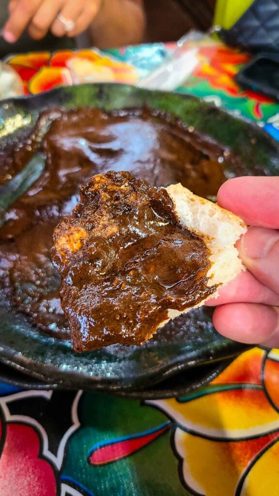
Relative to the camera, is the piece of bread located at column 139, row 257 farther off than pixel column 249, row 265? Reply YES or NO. NO.
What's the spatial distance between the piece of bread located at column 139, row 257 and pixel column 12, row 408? 7.9 cm.
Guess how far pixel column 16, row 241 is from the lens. 18.4 cm.
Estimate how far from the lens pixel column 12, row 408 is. 15.5 cm.
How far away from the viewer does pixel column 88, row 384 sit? 14.1 cm.
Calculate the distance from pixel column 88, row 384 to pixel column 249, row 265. 7.3 cm.
